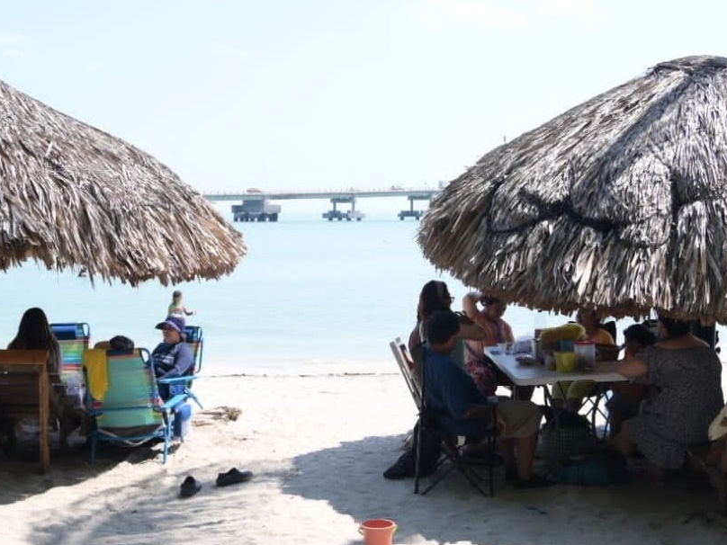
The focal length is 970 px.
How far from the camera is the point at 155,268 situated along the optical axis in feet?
20.5

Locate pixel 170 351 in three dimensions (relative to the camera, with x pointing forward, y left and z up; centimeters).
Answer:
(733, 148, -60)

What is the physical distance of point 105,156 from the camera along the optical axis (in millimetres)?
6915

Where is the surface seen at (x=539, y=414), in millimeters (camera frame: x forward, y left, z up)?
(5650, -992, -803)

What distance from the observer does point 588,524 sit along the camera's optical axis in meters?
5.14

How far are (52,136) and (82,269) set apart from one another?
1199mm

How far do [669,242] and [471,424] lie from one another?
4.87ft

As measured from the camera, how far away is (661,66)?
6620 mm

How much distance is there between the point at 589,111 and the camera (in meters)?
6.33

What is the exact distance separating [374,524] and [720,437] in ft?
5.81

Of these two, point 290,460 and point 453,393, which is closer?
point 453,393

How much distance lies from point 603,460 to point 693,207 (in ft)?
5.12

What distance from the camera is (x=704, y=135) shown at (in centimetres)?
560

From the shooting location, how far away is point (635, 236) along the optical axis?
5199 millimetres

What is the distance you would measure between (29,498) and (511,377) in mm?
2949

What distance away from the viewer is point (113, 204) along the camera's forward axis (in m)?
6.35

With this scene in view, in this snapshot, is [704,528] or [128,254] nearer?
[704,528]

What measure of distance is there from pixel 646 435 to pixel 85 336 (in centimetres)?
411

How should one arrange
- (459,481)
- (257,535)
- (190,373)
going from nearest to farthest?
(257,535), (459,481), (190,373)

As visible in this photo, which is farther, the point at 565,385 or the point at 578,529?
the point at 565,385

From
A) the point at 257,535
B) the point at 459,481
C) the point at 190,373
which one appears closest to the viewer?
the point at 257,535

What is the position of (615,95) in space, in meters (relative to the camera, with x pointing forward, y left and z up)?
(6.42, -1.63, 1.15)

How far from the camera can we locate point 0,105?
668 cm
